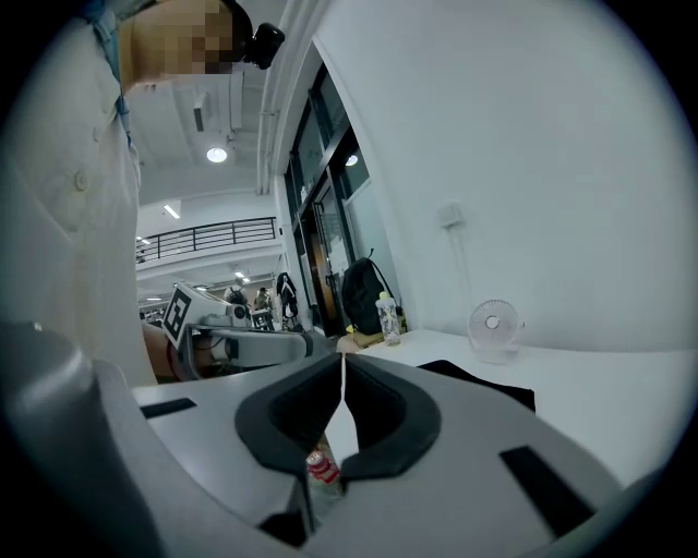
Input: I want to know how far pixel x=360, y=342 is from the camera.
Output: approx. 32.3in
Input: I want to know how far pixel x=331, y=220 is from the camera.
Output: approx. 94.1in
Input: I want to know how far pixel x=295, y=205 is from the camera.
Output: approx. 160.9in
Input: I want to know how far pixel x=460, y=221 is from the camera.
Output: approx. 22.4in
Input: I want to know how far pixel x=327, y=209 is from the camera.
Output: approx. 96.1in
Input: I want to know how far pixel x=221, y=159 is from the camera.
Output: approx. 138.1in
